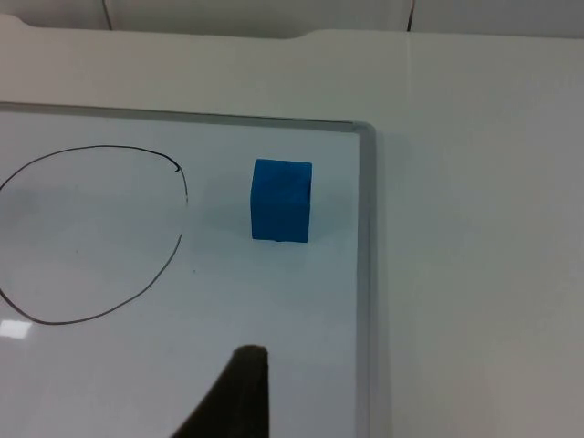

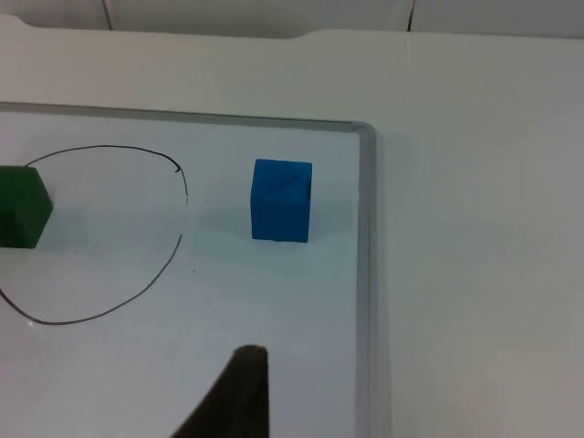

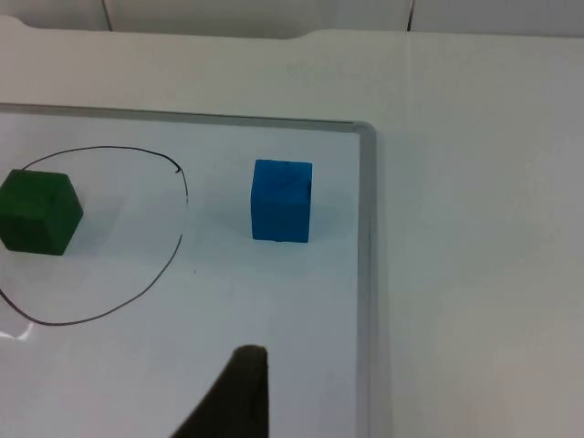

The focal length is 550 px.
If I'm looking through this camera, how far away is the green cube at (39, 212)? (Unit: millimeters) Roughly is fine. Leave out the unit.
434
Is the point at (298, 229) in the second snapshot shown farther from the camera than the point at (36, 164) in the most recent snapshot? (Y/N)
N.
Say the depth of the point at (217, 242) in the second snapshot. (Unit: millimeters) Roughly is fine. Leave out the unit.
477
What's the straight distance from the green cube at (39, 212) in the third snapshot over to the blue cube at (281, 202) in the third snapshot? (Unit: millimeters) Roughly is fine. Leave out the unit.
187
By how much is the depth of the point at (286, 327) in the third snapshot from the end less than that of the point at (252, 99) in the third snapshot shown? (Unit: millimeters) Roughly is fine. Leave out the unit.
198
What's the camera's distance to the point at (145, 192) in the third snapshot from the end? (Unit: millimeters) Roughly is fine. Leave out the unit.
517
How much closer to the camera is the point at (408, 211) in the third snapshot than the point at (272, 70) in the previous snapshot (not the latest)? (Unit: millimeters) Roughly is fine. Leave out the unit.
150
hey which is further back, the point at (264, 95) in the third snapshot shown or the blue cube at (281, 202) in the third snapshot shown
point at (264, 95) in the third snapshot shown
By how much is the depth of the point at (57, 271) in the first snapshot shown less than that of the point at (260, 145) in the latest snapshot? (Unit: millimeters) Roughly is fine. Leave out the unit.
105
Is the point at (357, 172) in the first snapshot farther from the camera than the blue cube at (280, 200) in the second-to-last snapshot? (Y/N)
Y.
